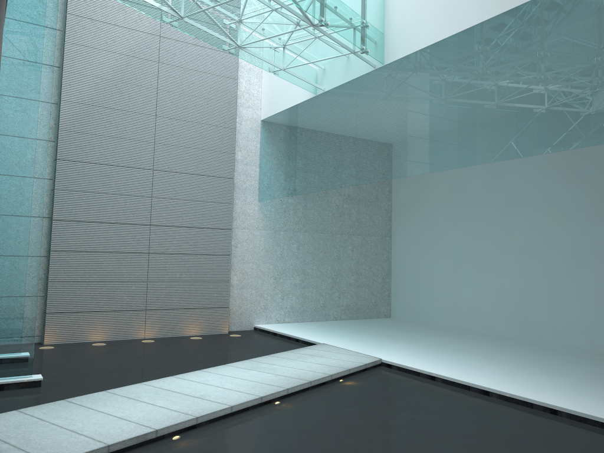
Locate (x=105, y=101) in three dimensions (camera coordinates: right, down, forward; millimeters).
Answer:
(-2117, -1157, 5643)

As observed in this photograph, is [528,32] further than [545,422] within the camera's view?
Yes

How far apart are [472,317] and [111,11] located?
5.58m

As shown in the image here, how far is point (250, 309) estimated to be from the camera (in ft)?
21.7

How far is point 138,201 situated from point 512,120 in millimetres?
3935

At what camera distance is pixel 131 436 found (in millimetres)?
2483

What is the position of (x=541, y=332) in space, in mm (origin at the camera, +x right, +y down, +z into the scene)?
(2651, 1371, 5779)

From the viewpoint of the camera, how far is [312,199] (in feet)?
23.7

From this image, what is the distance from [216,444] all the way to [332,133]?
3552 millimetres

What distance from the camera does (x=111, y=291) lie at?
218 inches

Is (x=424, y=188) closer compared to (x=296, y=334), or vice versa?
(x=296, y=334)

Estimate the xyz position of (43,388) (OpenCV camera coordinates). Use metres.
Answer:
(-1.75, 1.22, 3.54)

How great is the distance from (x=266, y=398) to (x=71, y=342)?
2939 millimetres

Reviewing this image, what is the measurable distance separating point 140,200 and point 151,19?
208 centimetres

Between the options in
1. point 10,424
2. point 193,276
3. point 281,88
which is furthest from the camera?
point 281,88

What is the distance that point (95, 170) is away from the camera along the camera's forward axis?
5.54 metres

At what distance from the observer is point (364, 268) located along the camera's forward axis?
7.63 meters

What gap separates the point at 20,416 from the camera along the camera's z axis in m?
2.74

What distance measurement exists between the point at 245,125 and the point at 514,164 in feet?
11.0

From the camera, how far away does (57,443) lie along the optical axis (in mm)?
2368

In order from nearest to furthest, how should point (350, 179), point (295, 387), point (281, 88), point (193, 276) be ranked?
point (295, 387) → point (350, 179) → point (193, 276) → point (281, 88)

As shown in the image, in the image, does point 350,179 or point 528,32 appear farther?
point 350,179

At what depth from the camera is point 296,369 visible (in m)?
4.05
